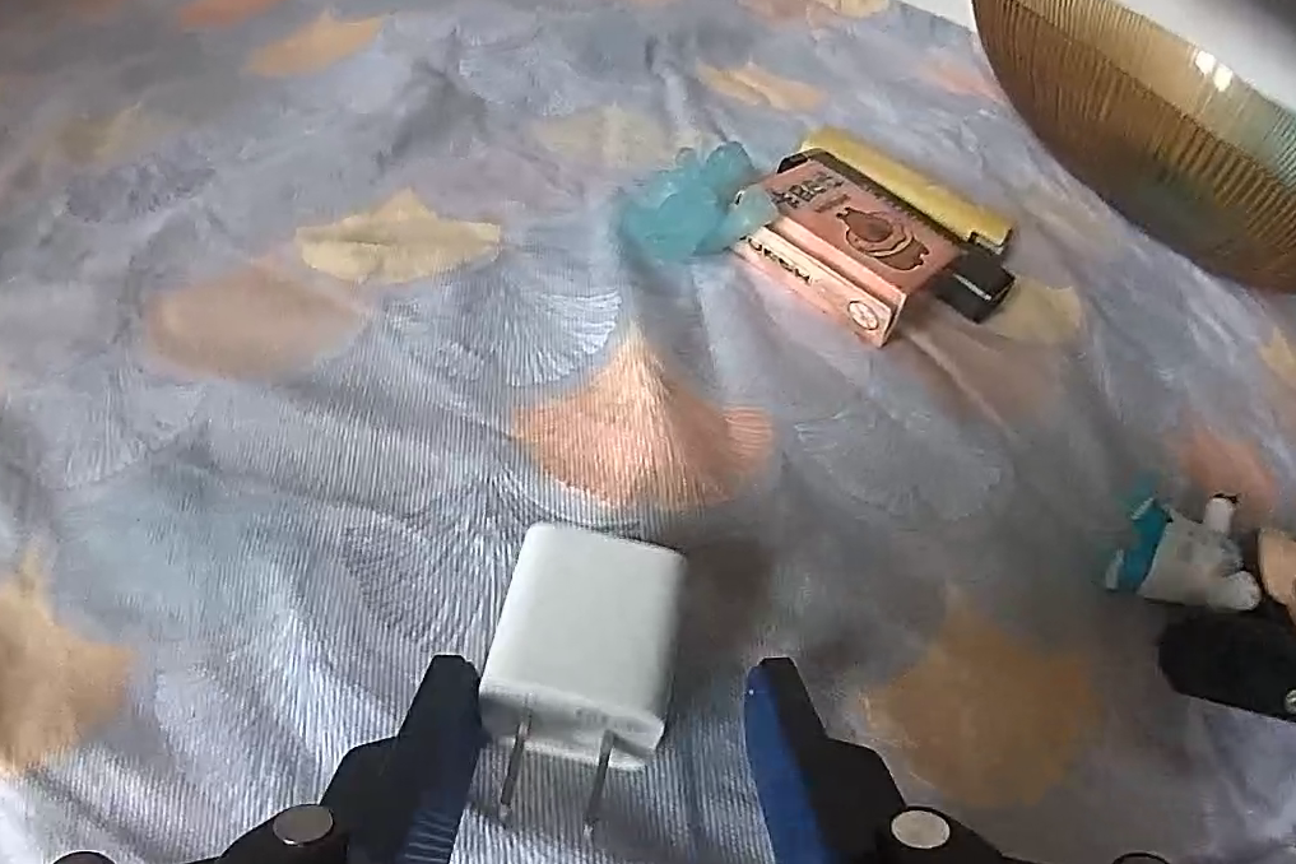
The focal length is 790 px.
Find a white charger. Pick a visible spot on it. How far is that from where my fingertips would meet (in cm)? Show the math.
Where the fingertips would meet: pixel (604, 683), depth ≈ 13.1 cm
White charger: pixel (575, 682), depth ≈ 10.5 cm
Ahead = object depth − fingertip depth = 10.5 − 13.1 = -2.6 cm
Right of the fingertips ≈ -0.4 cm
Down from the fingertips ≈ -0.7 cm
Distance = √(ahead² + right² + down²) = √((-2.6)² + (-0.4)² + (-0.7)²) = 2.7 cm
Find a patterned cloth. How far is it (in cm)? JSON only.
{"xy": [87, 481], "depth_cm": 13.7}
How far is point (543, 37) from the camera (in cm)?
26.4
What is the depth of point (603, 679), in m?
0.105
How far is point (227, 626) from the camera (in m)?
0.124
